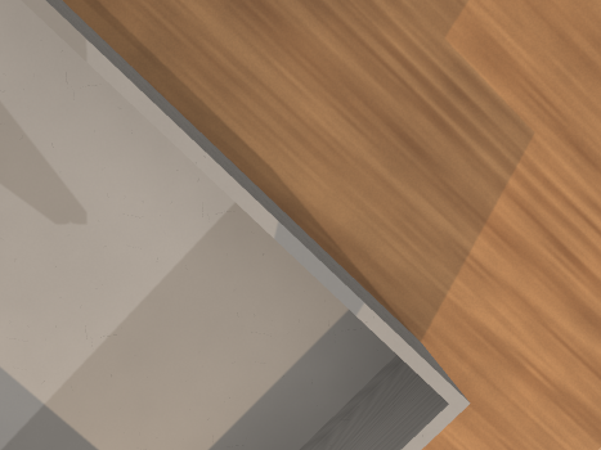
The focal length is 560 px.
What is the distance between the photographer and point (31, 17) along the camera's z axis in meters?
0.200

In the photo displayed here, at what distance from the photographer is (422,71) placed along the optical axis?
213mm

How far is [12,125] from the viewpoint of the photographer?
0.204 m

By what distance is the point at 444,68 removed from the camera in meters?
0.213

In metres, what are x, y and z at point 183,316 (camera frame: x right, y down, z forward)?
(-0.045, 0.036, 0.216)

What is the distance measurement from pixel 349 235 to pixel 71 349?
0.383 feet

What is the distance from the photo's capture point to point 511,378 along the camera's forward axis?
0.229 meters

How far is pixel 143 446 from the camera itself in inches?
8.71

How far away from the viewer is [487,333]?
22.6 centimetres

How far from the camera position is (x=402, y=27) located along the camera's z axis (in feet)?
0.690

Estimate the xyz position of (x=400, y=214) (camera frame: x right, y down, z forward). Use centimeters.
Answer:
(3.8, -0.4, 21.9)

